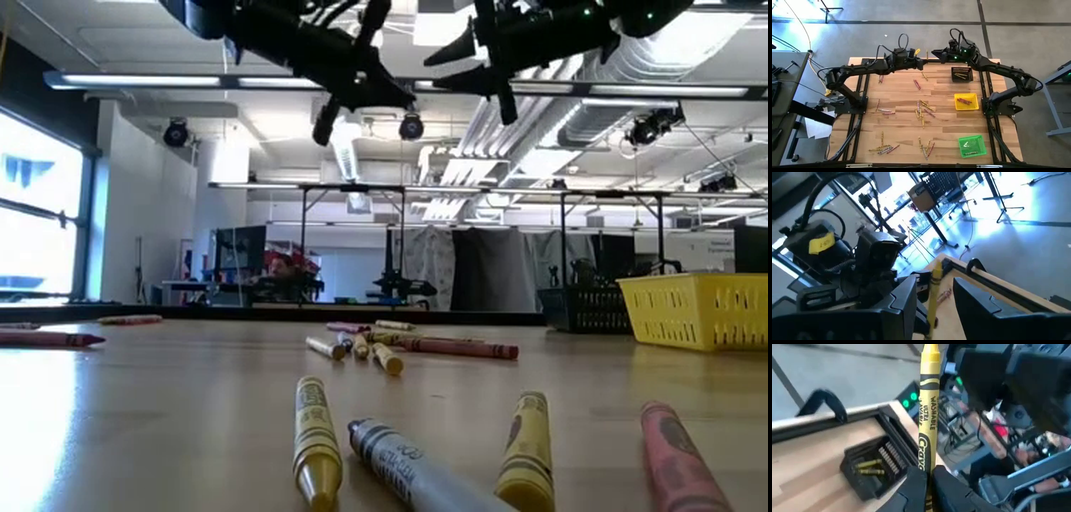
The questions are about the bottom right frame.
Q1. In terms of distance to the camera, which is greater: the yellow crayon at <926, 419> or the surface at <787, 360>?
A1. The more distant is the surface at <787, 360>.

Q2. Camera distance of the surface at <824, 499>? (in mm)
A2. 351 mm, roughly.

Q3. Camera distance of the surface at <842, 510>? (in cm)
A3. About 36.4 cm from the camera.

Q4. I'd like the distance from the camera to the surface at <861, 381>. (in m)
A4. 2.379 m, roughly.

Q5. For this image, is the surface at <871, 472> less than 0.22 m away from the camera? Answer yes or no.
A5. no

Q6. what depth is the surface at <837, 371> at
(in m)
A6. 2.174 m or so.

